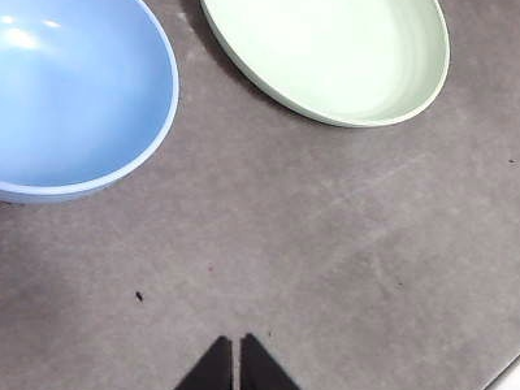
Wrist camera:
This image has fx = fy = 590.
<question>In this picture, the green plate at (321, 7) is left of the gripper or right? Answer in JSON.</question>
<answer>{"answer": "right"}</answer>
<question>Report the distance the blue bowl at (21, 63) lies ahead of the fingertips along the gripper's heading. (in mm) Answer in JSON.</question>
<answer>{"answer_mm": 218}</answer>
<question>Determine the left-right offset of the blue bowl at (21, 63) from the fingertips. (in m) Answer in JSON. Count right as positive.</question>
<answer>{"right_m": -0.116}</answer>
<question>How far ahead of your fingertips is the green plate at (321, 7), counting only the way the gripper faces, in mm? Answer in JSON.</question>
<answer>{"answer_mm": 356}</answer>
